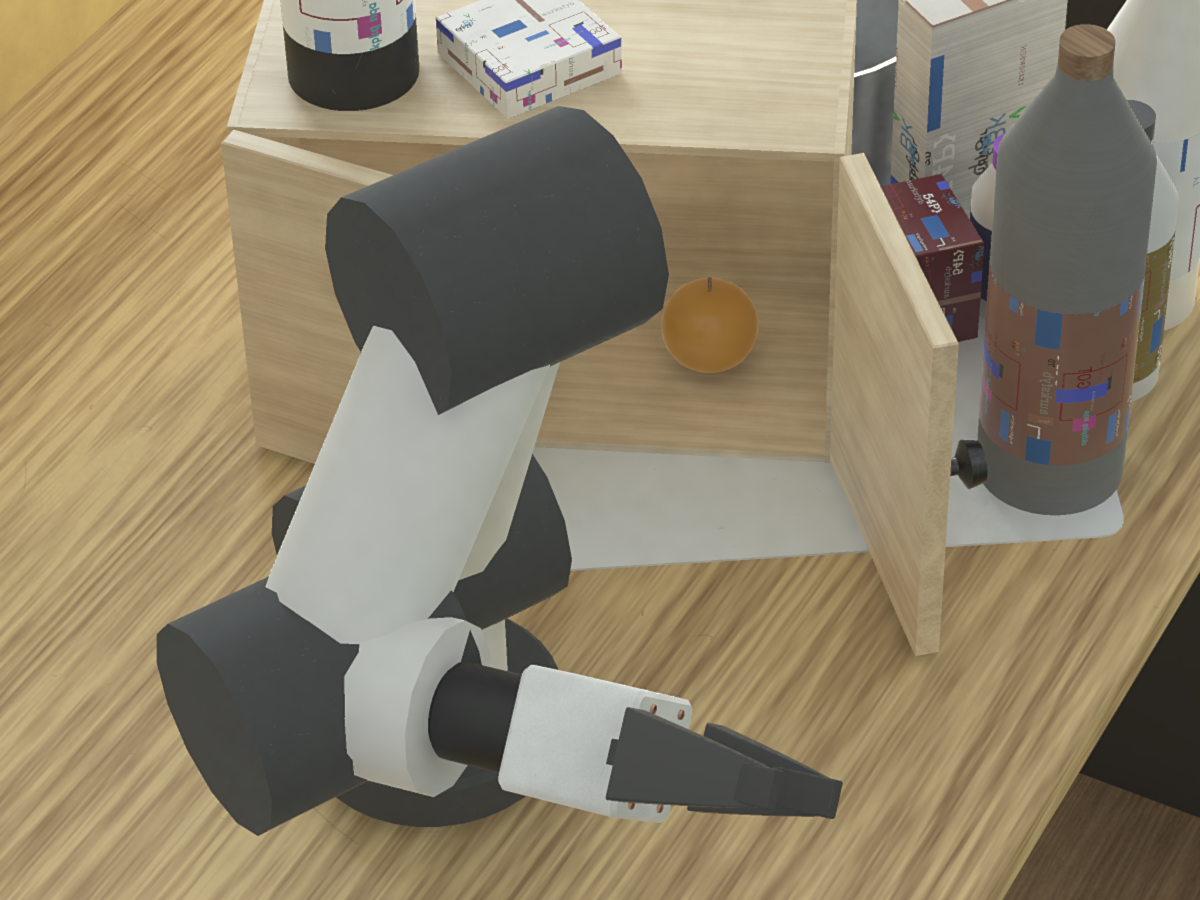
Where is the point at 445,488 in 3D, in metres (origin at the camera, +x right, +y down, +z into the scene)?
(-0.071, 0.018, 1.604)

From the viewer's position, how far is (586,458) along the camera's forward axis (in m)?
2.106

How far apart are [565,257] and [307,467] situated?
56.7cm

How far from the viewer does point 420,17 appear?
6.717ft

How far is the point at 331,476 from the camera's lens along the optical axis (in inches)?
63.58

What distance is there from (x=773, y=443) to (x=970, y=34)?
0.934 feet

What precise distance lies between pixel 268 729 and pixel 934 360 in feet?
1.425

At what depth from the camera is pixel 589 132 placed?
1599 millimetres

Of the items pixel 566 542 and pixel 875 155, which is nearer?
pixel 566 542

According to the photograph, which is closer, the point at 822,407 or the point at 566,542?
the point at 566,542

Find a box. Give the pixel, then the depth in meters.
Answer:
[528, 50], 1.976 meters

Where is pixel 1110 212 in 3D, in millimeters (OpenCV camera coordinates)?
(280, -130, 1911)

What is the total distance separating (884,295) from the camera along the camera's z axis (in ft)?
6.228

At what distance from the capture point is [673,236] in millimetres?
2193

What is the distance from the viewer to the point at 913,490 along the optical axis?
6.269 ft

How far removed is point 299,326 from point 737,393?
28.3 cm

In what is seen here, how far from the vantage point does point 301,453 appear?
210.2cm
